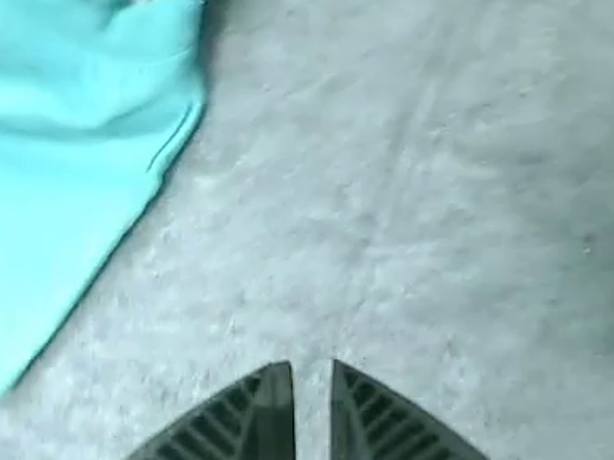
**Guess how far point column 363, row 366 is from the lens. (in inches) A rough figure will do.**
10in

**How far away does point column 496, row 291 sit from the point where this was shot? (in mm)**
236mm

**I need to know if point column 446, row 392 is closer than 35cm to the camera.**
yes

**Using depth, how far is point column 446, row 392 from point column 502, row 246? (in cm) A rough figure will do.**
5cm

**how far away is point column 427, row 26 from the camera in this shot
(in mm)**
244mm

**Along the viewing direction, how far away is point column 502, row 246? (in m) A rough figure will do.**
0.24m

